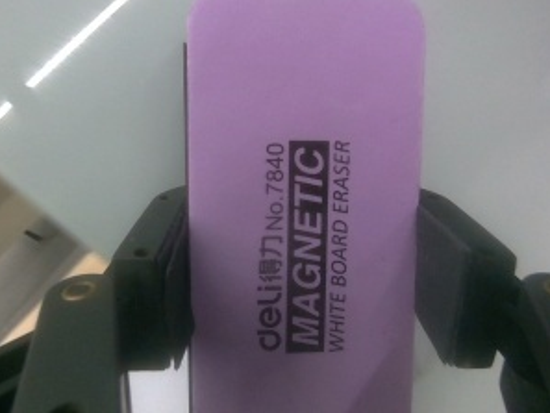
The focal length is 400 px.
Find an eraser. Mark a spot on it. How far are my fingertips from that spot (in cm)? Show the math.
Where the fingertips would meet: pixel (291, 217), depth ≈ 11.4 cm
Eraser: pixel (304, 54), depth ≈ 8.1 cm
Ahead = object depth - fingertip depth = 8.1 - 11.4 = -3.3 cm
Right of the fingertips ≈ 0.0 cm
Down from the fingertips ≈ -3.5 cm
Total distance = √(ahead² + right² + down²) = √((-3.3)² + 0.0² + (-3.5)²) = 4.8 cm
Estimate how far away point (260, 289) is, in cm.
8.5
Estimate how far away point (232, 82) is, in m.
0.08
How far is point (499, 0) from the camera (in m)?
0.16
